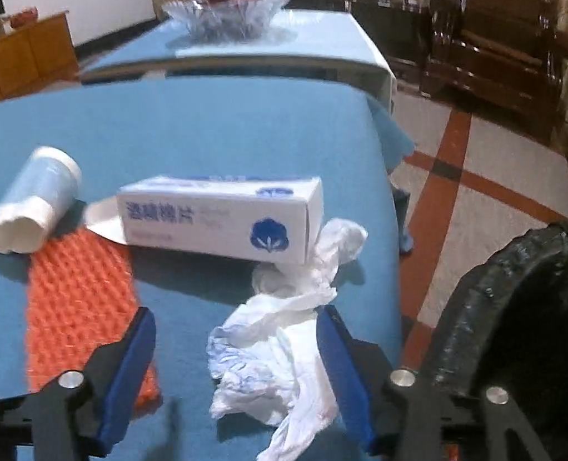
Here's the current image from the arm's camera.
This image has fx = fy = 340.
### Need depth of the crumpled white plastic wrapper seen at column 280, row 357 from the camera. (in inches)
5.3

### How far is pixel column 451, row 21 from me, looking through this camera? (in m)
1.411

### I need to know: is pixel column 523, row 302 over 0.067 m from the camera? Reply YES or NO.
YES

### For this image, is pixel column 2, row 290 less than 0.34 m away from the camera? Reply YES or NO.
YES

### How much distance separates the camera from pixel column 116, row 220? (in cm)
18.3

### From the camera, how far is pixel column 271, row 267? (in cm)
17.3

